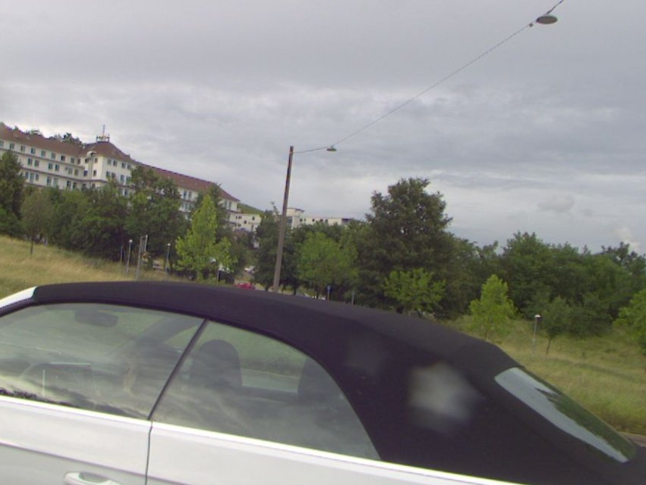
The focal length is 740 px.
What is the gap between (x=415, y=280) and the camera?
71.6 metres

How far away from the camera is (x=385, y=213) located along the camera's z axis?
269 ft

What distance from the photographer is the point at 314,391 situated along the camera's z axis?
3094 millimetres

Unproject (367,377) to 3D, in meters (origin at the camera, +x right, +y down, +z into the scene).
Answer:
(0.12, 0.36, 2.08)

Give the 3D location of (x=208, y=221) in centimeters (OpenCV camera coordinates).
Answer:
(-739, -129, 4744)

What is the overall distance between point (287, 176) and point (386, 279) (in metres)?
30.1

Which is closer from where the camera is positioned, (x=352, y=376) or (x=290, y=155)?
(x=352, y=376)

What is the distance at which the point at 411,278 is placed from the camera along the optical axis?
3123 inches

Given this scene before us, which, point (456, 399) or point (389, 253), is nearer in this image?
point (456, 399)

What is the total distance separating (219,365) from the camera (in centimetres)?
237

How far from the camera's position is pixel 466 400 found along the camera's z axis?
201 cm

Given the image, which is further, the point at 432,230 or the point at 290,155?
the point at 432,230

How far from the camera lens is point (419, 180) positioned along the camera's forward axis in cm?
8112

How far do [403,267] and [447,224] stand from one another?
7287mm

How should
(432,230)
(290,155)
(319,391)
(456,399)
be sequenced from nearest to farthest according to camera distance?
1. (456,399)
2. (319,391)
3. (290,155)
4. (432,230)

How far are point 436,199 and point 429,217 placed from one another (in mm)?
3817

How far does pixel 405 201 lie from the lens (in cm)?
8142

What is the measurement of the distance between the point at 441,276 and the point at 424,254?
2.72 metres

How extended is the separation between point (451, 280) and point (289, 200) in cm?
3916

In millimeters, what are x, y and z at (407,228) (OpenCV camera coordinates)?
(8301, -1302, 78536)

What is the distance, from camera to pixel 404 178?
8148 cm

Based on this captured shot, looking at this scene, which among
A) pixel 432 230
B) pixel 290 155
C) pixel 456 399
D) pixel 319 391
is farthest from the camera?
pixel 432 230

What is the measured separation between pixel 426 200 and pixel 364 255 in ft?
27.4
